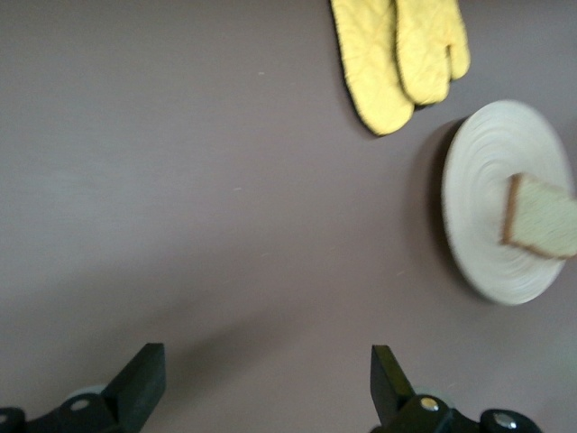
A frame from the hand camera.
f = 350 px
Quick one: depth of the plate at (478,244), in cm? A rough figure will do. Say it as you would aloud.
Fifty-one centimetres.
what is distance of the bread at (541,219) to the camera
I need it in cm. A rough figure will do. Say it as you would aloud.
Fifty-five centimetres.
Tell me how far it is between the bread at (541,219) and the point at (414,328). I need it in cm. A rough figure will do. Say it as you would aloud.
Twenty-nine centimetres.
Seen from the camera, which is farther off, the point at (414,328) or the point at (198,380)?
The point at (414,328).
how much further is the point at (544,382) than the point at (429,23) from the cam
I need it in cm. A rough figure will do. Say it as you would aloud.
Thirteen centimetres.
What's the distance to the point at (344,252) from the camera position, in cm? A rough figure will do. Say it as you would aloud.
Forty-two centimetres.
